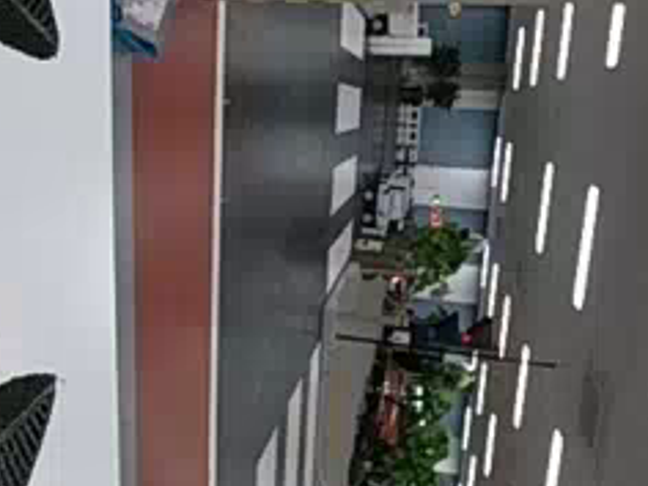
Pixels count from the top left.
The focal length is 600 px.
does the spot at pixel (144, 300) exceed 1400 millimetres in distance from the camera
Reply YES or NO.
YES
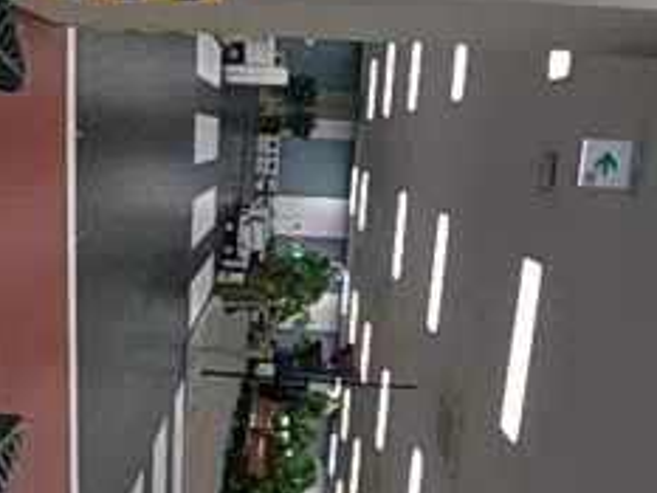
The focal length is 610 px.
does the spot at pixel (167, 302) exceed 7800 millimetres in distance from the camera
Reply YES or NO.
NO
